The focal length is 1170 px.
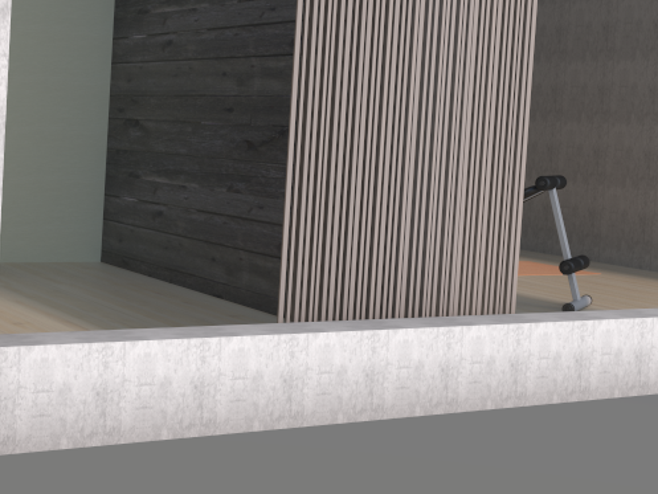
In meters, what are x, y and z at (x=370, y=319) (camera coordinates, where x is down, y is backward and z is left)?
(0.26, -4.25, -0.14)

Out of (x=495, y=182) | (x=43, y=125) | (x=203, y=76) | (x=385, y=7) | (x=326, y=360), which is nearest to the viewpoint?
(x=326, y=360)

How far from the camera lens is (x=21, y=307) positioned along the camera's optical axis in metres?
5.50

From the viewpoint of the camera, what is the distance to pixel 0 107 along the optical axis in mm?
3158

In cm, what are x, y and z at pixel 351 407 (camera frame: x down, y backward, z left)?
(54, -401, -7)

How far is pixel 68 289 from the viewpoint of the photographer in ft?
20.3

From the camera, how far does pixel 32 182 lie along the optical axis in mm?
7151

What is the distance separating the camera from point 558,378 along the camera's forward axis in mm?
4579

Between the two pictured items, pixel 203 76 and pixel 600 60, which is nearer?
pixel 203 76

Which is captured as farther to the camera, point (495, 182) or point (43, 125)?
point (43, 125)

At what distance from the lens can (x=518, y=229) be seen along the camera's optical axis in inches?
184

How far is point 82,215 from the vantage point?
7.38 m

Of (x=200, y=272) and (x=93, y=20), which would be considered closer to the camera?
(x=200, y=272)

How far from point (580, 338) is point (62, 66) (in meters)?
3.93

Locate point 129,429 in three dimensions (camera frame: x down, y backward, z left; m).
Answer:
(0.55, -3.52, 0.60)

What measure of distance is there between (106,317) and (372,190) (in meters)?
1.77

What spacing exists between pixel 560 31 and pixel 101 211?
180 inches

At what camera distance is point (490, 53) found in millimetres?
4475

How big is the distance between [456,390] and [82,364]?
57.7 inches

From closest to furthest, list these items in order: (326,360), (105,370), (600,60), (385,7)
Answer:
(105,370) → (326,360) → (385,7) → (600,60)

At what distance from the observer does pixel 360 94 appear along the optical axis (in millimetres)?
4144

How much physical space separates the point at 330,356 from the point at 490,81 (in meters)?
1.28

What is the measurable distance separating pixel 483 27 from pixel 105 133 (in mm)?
3553
